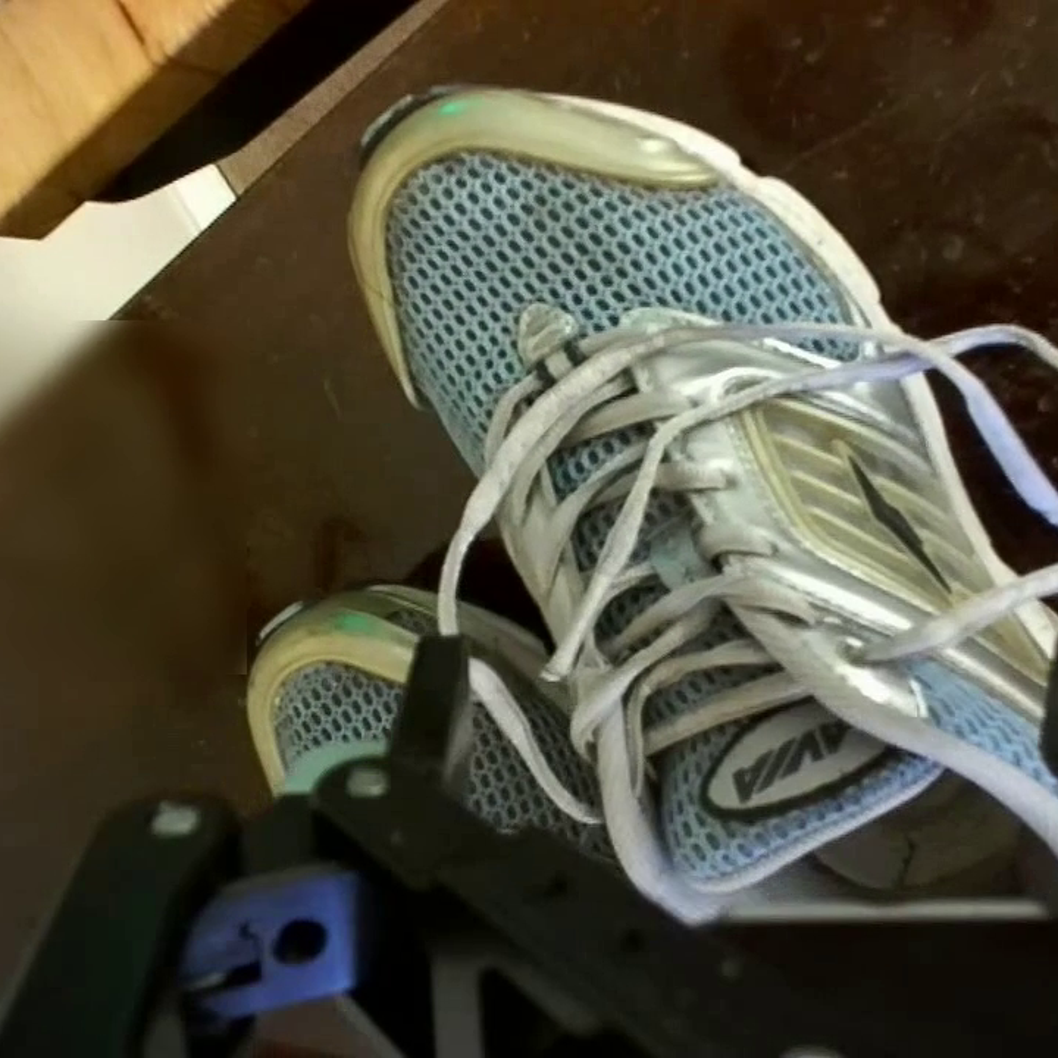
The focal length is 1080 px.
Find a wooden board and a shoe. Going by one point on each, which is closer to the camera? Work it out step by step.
Wooden board: at (49, 85), depth ~ 36.8 cm
Shoe: at (656, 357), depth ~ 22.6 cm
Comparison: 22.6 < 36.8
Closer: shoe
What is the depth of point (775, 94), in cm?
27.2
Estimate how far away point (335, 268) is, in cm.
32.7
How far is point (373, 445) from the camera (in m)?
0.334
